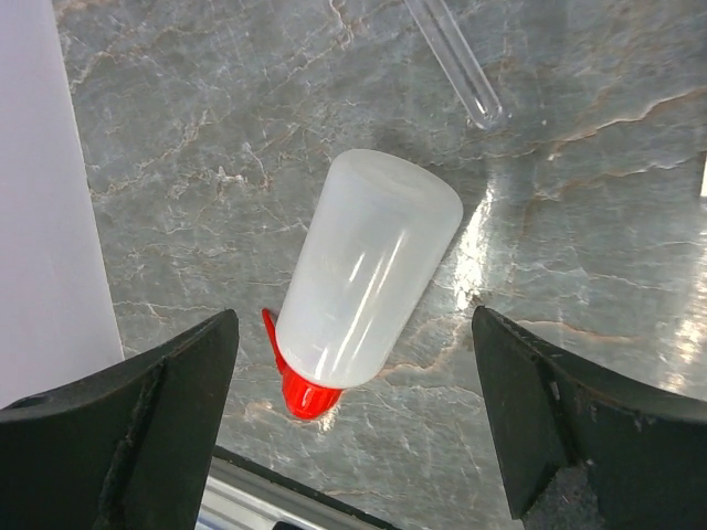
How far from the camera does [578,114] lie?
17.1 centimetres

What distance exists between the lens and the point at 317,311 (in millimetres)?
187

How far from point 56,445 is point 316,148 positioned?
0.186 metres

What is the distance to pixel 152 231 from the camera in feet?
0.981

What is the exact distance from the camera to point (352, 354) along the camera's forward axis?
0.195m

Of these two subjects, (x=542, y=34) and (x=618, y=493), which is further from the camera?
(x=542, y=34)

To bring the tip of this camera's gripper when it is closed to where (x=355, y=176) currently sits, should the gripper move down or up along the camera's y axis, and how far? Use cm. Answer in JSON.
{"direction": "up", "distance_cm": 5.3}

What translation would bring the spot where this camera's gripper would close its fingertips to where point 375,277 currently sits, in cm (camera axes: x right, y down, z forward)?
(0.8, -1.4, 2.5)

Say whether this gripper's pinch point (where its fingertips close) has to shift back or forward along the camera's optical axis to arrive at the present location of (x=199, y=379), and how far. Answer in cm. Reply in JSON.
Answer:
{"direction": "back", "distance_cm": 3.5}

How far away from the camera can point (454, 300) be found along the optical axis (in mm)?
221

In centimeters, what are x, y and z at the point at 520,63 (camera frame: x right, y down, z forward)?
(6.5, -8.2, 17.3)

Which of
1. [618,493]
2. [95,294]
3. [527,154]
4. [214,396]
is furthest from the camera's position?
[95,294]

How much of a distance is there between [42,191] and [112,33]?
0.483 feet

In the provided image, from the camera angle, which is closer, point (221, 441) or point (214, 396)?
point (214, 396)

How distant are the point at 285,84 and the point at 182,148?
0.277 feet

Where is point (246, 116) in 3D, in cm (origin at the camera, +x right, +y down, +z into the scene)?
(-6.2, -8.2, 23.5)

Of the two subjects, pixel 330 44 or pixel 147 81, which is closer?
pixel 330 44

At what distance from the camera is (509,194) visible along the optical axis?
19.2 centimetres

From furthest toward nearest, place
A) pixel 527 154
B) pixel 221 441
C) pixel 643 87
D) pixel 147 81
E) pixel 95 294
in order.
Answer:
pixel 95 294, pixel 221 441, pixel 147 81, pixel 527 154, pixel 643 87

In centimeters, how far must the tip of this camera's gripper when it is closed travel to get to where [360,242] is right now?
3.4

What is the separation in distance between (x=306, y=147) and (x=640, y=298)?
172 mm

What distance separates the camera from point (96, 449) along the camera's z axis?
0.071 metres

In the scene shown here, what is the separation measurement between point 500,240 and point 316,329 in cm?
9.4

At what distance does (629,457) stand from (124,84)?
308 mm

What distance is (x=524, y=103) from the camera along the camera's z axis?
0.582 ft

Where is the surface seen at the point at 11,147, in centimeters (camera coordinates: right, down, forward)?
(-24.9, -8.5, 30.7)

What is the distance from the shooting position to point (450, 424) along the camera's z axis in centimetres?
24.9
